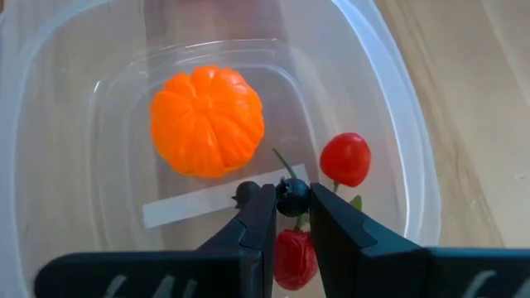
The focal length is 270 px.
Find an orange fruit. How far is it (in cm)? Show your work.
Pixel: (207, 120)
Edge pixels: (204, 66), (210, 178)
Span in pixels = √((210 - 204)² + (178 - 66)²) = 112 px
Actual span ≈ 5.1 cm
Distance from the camera = focal length · actual span / span in pixels = 270 · 5.1 / 112 = 12.3 cm
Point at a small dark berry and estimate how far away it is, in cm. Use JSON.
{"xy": [291, 199], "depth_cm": 10.2}
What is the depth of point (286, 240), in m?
0.114
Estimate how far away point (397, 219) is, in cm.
14.3
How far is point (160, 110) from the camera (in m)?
0.117
